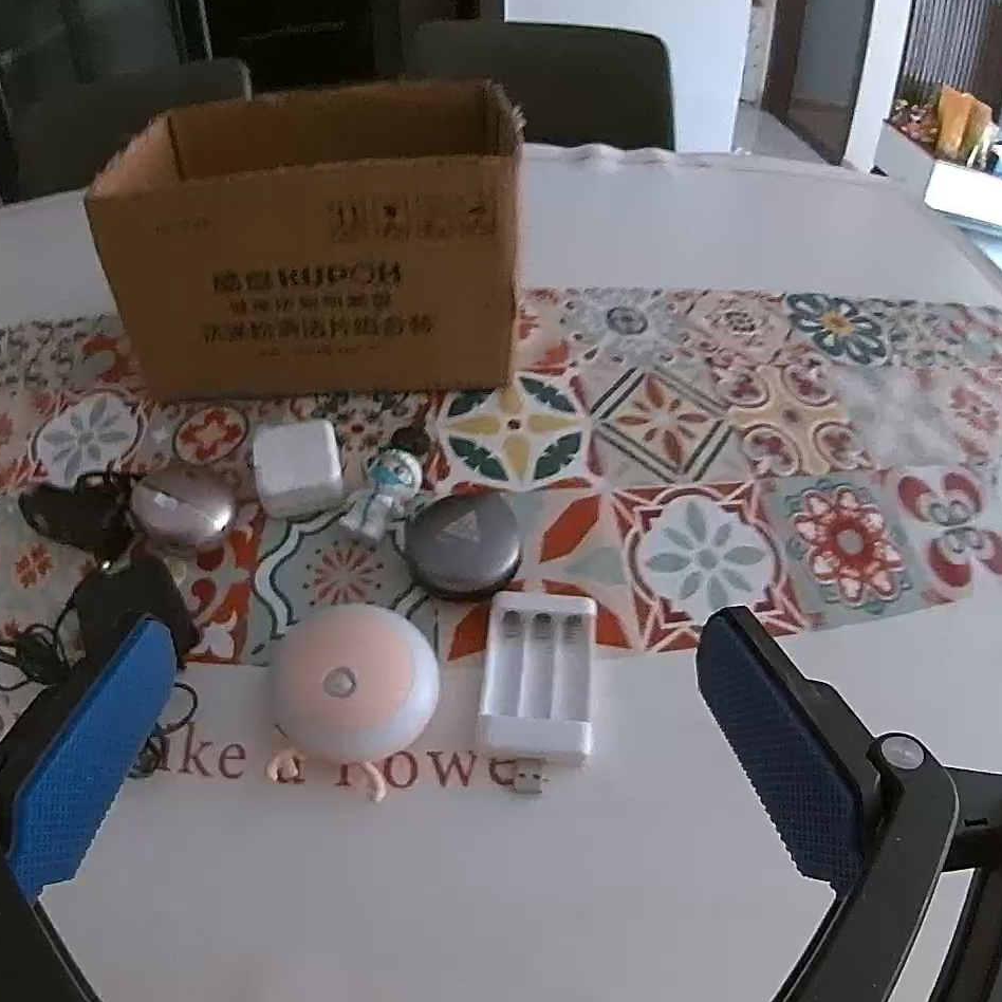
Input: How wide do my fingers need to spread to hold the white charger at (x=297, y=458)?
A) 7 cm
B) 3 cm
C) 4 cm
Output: C)
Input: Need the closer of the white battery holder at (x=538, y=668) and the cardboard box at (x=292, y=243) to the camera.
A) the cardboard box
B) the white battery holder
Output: B)
